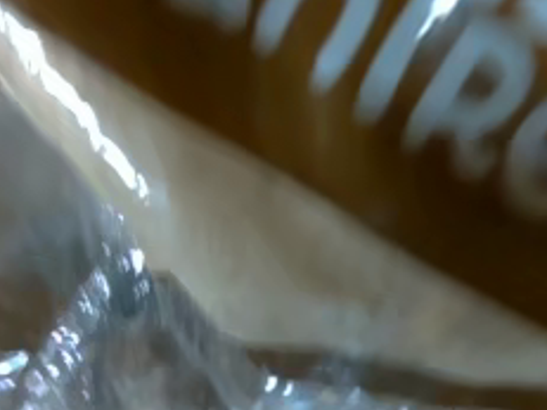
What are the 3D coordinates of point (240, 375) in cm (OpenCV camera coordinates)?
(-0.4, 2.3, 10.6)

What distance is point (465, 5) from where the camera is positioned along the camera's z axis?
7.0 centimetres

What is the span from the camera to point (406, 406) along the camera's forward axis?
0.092 meters

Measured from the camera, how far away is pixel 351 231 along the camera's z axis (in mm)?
83

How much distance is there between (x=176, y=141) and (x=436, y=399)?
0.042 metres

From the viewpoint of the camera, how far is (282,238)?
0.086 meters

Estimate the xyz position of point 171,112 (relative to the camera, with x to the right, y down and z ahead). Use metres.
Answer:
(-0.011, -0.010, 0.085)

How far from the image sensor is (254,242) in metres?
0.087

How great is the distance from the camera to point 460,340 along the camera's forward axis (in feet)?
0.273

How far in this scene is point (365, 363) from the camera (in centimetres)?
8.8

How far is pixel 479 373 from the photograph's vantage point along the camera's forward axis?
84 millimetres

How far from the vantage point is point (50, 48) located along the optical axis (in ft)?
0.288

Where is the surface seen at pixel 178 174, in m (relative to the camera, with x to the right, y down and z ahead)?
(-0.010, -0.003, 0.087)
